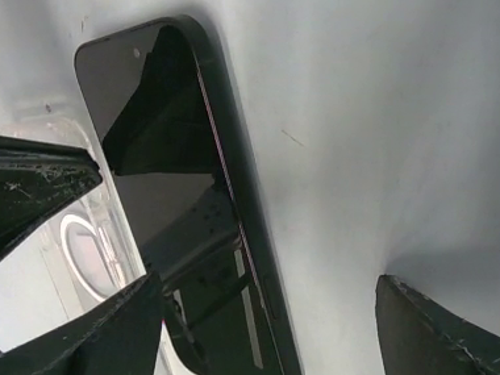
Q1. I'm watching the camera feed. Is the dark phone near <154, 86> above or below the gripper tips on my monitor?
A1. above

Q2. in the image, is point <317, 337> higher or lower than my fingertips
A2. lower

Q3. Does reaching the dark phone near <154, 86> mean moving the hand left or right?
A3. left

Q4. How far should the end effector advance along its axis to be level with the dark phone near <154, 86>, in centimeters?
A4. around 5.8 centimeters

